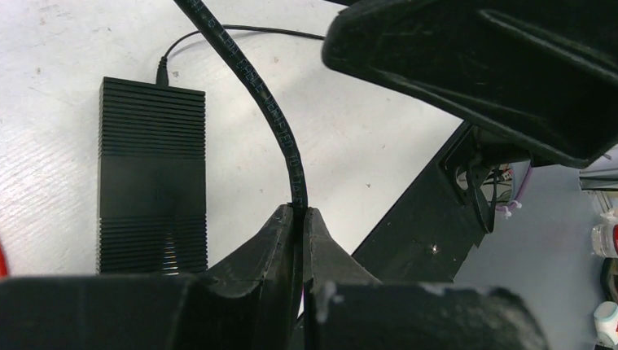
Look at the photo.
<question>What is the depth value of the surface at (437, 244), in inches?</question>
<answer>Approximately 16.4in.</answer>
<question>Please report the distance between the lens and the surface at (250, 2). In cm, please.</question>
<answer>Approximately 31.6cm.</answer>
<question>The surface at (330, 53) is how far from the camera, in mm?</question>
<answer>Approximately 85mm.</answer>
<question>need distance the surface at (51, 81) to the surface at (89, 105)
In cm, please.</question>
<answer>Approximately 2.5cm.</answer>
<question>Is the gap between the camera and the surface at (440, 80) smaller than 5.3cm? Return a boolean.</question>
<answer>False</answer>
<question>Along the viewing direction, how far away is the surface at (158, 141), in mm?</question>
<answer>Approximately 234mm.</answer>
